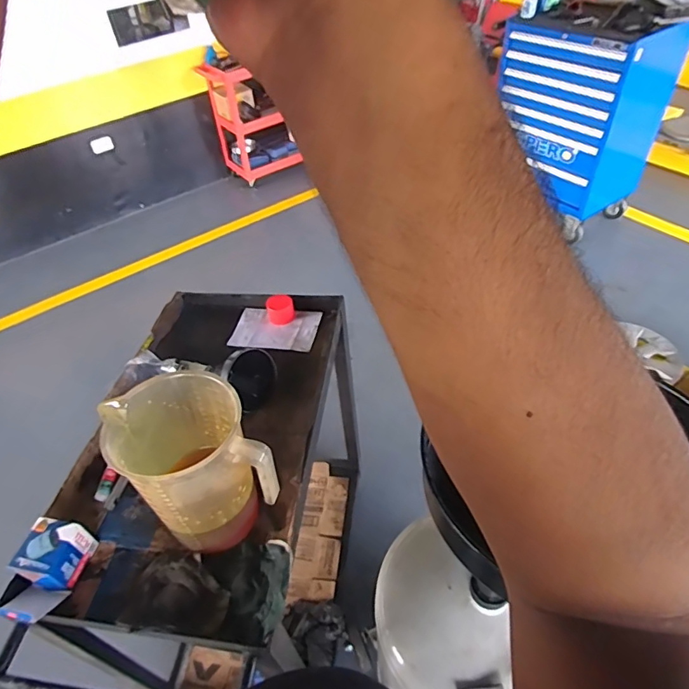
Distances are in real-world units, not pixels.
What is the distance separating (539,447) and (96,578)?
89.8 centimetres

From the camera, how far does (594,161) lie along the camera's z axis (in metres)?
2.466

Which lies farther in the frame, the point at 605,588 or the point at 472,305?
the point at 605,588

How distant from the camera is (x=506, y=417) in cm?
17.0

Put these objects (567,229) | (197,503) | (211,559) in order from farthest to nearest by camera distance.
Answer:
(567,229), (211,559), (197,503)

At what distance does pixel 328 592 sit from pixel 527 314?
1564 millimetres

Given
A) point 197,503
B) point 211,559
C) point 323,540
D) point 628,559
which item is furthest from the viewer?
point 323,540

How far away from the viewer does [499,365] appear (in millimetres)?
163

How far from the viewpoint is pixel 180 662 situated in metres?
1.383

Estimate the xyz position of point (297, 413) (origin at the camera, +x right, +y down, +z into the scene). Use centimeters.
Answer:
(-10.7, 15.7, 108.9)

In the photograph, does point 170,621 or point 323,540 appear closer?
point 170,621

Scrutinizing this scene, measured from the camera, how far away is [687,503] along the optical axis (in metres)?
0.176

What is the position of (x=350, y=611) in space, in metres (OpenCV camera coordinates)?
(0.017, 0.806, 1.427)

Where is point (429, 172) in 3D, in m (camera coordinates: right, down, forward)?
(0.024, -0.049, 0.143)

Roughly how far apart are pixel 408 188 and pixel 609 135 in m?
2.690

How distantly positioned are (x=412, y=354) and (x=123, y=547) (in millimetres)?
861

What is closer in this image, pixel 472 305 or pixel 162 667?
pixel 472 305

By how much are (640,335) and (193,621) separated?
7.063 feet

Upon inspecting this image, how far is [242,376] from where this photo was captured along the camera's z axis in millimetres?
1178

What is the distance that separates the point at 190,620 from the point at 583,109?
2728 millimetres

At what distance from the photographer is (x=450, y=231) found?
148 mm

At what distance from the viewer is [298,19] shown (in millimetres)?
134

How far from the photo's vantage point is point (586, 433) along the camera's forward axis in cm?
16.8
